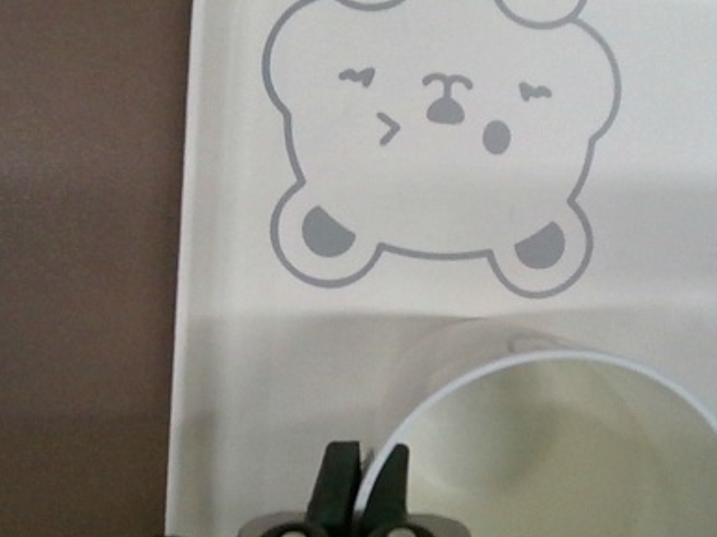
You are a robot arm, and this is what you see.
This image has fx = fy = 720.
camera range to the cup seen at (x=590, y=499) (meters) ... 0.202
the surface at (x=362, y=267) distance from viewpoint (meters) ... 0.207
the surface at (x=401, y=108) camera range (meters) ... 0.203
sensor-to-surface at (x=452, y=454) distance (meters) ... 0.214
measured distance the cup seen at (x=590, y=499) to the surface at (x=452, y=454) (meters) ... 0.041
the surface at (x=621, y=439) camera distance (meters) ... 0.201
